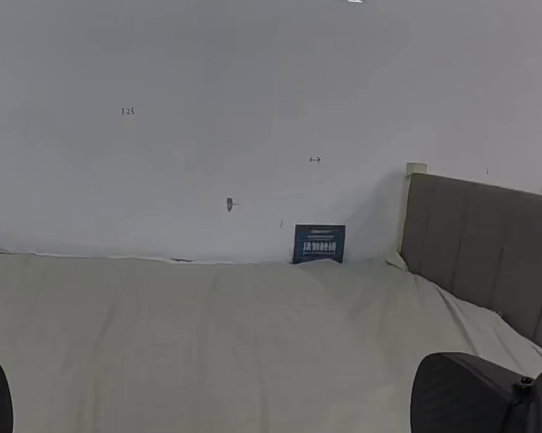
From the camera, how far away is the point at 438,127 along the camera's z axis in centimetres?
124.6

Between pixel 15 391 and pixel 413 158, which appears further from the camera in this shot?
pixel 413 158

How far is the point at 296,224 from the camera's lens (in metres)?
1.22

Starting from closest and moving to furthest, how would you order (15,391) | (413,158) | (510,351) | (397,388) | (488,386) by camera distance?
(488,386), (15,391), (397,388), (510,351), (413,158)

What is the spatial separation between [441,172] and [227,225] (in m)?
0.82

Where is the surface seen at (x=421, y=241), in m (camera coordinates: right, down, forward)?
(0.456, 0.081, 1.050)

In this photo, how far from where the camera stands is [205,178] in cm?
113.7

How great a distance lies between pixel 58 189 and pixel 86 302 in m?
0.53

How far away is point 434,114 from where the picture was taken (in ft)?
4.05

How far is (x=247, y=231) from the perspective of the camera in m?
1.19

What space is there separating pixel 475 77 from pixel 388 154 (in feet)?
1.69

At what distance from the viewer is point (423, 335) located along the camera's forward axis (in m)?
0.68

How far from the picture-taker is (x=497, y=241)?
2.387 feet

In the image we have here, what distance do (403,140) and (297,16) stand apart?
56.2 cm

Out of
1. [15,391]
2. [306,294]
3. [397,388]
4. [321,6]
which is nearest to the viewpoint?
[15,391]

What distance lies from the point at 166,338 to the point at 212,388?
165 mm

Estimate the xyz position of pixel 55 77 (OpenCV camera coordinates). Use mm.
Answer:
(-697, -451, 985)

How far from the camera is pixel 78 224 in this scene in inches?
42.83

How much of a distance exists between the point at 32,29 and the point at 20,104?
0.27m

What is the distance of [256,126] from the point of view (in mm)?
1135

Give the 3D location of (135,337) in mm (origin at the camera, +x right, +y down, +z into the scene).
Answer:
(-245, 230, 622)

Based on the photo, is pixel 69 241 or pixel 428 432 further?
pixel 69 241

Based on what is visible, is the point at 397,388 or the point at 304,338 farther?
the point at 304,338
